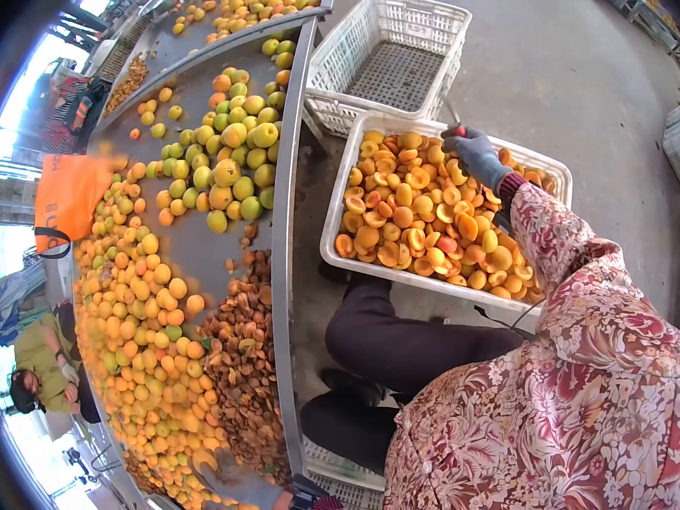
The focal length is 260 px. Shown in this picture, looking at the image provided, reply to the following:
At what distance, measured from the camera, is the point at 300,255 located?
0.807 meters

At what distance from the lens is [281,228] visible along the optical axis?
36.7 cm

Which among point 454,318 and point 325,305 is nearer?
point 454,318

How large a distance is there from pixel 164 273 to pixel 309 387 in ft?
1.960

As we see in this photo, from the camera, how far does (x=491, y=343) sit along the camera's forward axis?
0.319m

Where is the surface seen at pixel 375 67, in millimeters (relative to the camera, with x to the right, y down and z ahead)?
(109, -689, 773)

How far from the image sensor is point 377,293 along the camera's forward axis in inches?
18.92

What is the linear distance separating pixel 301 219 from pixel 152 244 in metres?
0.457

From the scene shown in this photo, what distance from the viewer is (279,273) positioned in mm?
367

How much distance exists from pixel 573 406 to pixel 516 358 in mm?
80

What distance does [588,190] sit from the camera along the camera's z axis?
0.590 meters

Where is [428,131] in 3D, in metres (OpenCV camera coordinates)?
(0.191, -0.280, 0.516)

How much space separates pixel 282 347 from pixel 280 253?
0.450 ft

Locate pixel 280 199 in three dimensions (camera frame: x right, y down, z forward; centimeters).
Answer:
(-8.7, -8.0, 36.9)

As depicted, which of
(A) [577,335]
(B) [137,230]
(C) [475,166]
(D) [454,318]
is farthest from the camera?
(D) [454,318]

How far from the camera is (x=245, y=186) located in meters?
0.413

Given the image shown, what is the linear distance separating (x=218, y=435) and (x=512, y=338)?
1.977ft

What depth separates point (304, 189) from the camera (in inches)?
32.26

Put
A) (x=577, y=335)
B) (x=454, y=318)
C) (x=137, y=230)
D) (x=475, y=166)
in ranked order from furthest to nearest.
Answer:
(x=454, y=318), (x=137, y=230), (x=475, y=166), (x=577, y=335)

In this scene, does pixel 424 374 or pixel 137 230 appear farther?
pixel 137 230

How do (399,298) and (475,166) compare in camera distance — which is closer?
(475,166)

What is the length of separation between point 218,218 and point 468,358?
1.532 ft

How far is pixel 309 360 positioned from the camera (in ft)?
2.630
